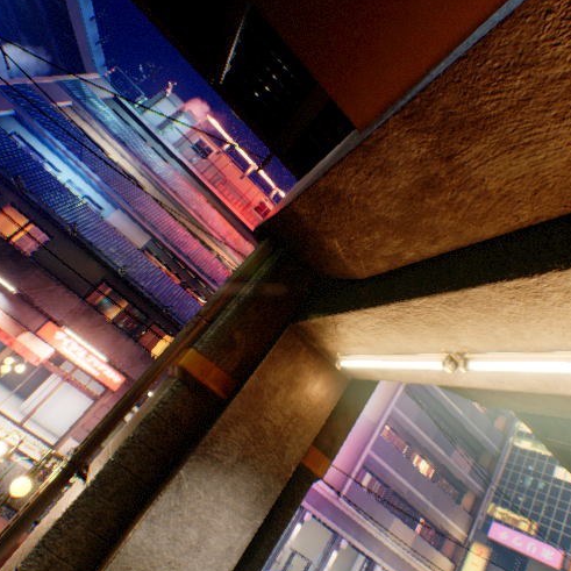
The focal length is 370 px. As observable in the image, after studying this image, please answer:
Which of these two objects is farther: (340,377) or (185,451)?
(340,377)

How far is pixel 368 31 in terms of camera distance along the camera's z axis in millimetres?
3617

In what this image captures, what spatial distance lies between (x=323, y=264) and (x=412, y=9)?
11.1 ft

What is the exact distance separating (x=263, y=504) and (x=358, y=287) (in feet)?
11.7

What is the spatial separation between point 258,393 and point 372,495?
21.6 meters

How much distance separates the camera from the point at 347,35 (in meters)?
3.76

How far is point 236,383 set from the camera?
5.96 metres

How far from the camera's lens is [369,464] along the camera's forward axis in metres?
22.8

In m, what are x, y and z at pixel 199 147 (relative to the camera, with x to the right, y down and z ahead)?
(-6.33, -10.18, 28.57)

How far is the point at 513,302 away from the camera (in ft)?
9.61

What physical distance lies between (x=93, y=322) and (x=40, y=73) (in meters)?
45.0

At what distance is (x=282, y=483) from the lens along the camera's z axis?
222 inches

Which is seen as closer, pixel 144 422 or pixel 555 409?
pixel 555 409

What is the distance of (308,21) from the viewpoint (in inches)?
154

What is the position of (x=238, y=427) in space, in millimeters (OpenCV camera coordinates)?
(-693, 2154, 5531)

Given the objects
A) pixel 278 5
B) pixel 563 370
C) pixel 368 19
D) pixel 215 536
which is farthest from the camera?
pixel 215 536

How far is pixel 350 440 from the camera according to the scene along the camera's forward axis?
2120 cm

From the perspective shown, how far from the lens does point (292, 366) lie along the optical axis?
6.07m

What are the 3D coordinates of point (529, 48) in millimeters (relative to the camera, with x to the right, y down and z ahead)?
(1470, -1416, 2260)

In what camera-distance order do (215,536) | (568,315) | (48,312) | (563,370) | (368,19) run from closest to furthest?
1. (568,315)
2. (563,370)
3. (368,19)
4. (215,536)
5. (48,312)

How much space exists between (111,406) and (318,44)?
17.0 metres

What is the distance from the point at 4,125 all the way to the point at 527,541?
45451mm

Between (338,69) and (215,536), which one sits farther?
(215,536)
